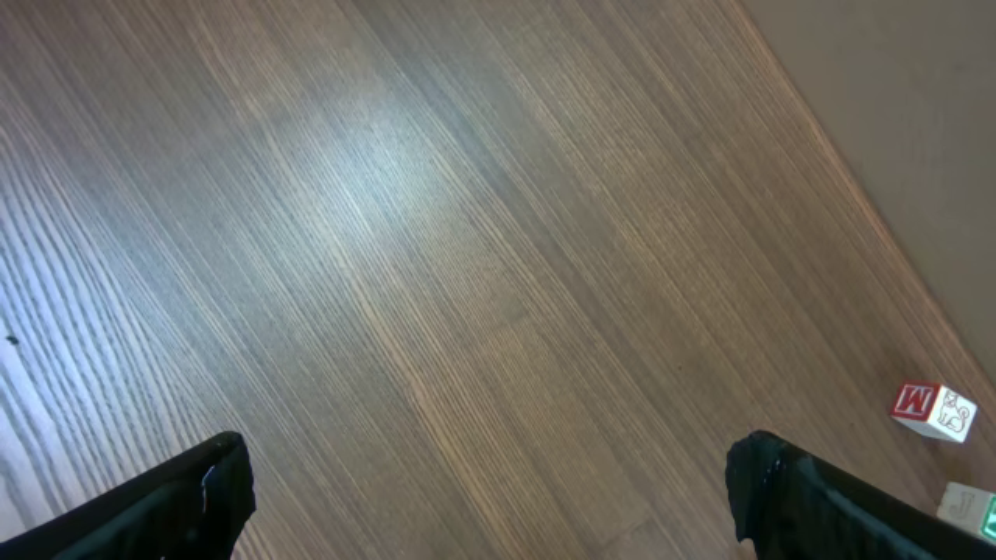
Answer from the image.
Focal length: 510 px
Is the cube located at (931, 409) left or right of the gripper, and by how much, in millimetres?

right by 300

How far should the end effector advance along its axis to be level with the cube located at (931, 409), in millimetres? Digits only.

203

